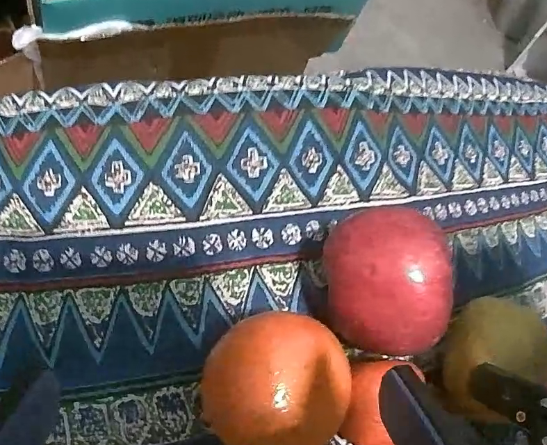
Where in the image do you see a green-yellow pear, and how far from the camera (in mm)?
[498, 345], 183 mm

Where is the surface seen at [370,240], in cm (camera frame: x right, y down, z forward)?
(4.2, 0.7, 18.0)

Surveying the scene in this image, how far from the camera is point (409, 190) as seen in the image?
0.269 meters

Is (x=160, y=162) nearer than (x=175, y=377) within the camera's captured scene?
No

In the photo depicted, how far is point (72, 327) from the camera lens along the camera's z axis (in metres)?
0.172

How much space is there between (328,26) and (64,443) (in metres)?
0.460

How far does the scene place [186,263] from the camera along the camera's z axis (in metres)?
0.207

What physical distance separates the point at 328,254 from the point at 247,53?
31.9cm

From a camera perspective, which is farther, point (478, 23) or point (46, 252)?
point (478, 23)

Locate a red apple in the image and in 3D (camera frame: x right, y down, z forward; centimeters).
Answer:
(387, 279), at (4.8, 2.3, 17.4)

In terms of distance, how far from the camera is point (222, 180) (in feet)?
0.743

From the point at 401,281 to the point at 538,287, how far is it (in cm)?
18.2

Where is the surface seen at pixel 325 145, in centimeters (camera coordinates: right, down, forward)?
(3.1, -4.5, 24.6)

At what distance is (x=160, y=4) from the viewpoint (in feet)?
1.083

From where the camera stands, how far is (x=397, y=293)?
0.173 metres

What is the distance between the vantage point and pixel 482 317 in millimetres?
200

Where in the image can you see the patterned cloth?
(95, 310)

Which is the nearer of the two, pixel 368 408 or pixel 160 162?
pixel 368 408

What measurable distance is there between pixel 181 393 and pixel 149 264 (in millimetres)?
64

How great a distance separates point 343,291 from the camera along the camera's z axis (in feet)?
0.605
